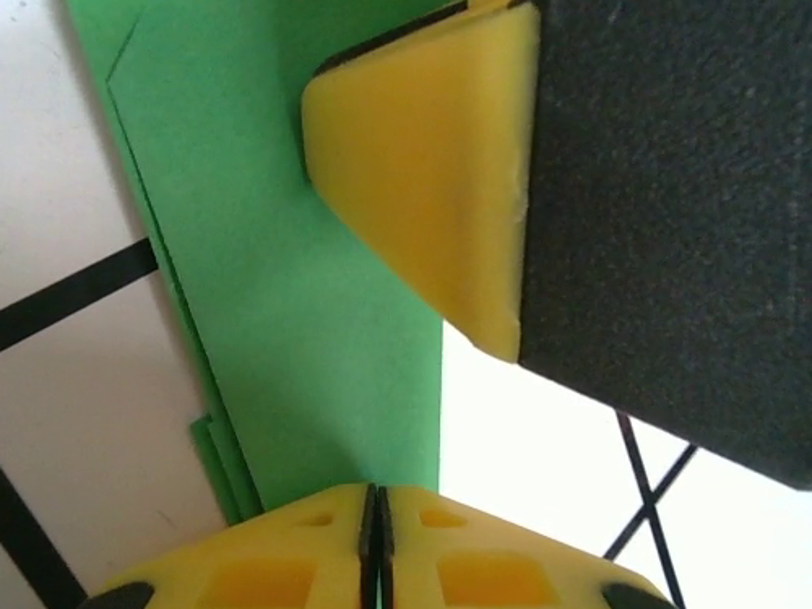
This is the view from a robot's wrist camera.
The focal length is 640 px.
Q1. Hey, is the green sheet at [319, 348] within 0.6 inches of your fingertips right now?
A1. no

